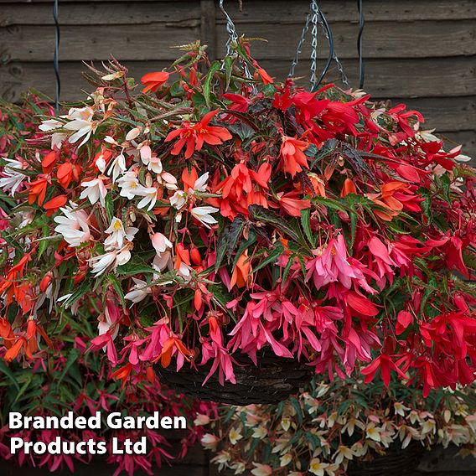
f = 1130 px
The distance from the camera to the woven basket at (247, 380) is 2.1 meters.
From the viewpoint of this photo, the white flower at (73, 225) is 1.9 meters away.
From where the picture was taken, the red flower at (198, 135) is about 1.9 meters away.
